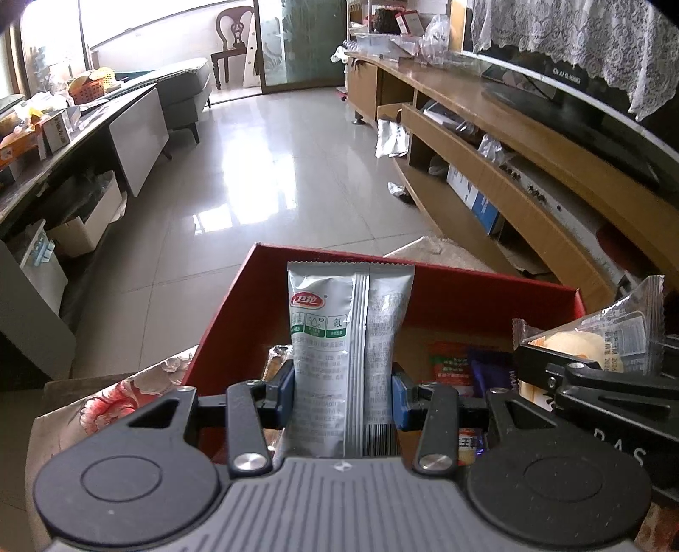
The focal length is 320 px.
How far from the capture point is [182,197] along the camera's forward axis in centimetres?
98.1

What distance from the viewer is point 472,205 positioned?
2.135 ft

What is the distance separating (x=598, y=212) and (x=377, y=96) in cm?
95.0

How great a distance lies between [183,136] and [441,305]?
1.759 meters

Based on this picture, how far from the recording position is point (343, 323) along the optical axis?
142 millimetres

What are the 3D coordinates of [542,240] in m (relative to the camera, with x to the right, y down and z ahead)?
(0.269, -0.074, 0.358)

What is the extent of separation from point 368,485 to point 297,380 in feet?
0.267

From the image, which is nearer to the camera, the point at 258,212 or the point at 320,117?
the point at 258,212

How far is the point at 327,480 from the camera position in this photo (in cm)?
5.5

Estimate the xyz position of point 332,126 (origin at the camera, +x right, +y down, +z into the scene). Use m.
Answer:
(-0.043, -0.840, 1.415)

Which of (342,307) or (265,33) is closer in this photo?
(342,307)

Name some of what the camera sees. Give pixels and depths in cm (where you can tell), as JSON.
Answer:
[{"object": "dark cluttered table", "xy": [89, 123]}, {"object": "red box", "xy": [446, 289], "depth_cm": 23.9}, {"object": "sofa", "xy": [186, 85], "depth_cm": 109.3}, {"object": "flowered cloth", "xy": [127, 390], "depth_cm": 23.0}, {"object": "grey snack pouch", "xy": [346, 339], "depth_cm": 13.9}]

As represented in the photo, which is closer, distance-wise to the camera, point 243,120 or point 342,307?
point 342,307

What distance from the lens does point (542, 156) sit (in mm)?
307

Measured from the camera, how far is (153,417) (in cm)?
7.4

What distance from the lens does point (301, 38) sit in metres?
1.831

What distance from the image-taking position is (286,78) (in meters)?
2.029

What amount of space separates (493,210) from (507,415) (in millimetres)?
593
